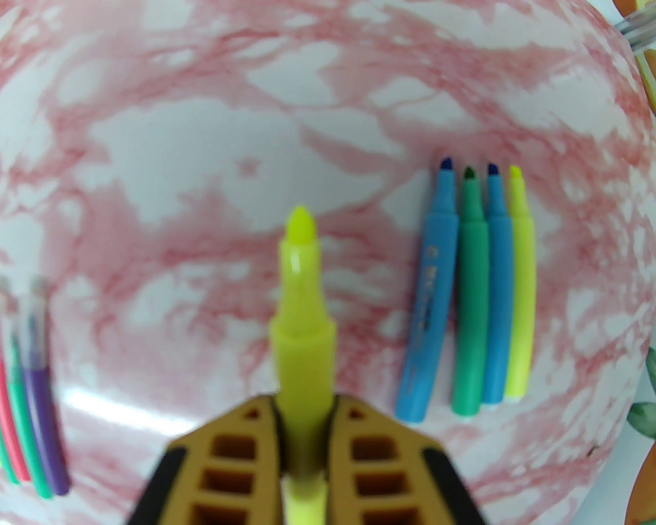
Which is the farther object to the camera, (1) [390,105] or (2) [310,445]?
(1) [390,105]

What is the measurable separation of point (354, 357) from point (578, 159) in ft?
0.610

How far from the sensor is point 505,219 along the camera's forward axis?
0.135 metres

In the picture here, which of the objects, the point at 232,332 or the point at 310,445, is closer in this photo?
the point at 310,445

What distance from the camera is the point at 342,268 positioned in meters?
0.141

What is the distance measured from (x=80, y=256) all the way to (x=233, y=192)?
77 mm

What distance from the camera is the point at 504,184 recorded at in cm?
14.9

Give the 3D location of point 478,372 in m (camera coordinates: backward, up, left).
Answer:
(-0.133, -0.056, -0.078)

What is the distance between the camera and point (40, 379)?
11.5 centimetres

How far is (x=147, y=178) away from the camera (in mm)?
131

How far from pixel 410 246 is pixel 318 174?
0.165 feet

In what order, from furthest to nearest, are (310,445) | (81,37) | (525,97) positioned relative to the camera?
(525,97) → (81,37) → (310,445)

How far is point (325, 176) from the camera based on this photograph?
139 millimetres

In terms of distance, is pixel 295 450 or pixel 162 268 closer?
pixel 295 450

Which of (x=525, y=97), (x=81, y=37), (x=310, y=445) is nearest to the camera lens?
(x=310, y=445)

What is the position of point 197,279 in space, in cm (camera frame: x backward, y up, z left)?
(-13.4, -1.3, 4.5)

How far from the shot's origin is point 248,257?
13.6 cm

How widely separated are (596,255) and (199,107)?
0.248 meters

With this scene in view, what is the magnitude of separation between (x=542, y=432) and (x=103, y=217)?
0.939 ft

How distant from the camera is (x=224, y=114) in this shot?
5.29 inches

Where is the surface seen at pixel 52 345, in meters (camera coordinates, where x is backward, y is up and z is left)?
(-0.126, -0.048, 0.125)

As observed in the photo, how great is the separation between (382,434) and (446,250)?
0.286 feet

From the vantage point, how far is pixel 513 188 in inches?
5.55
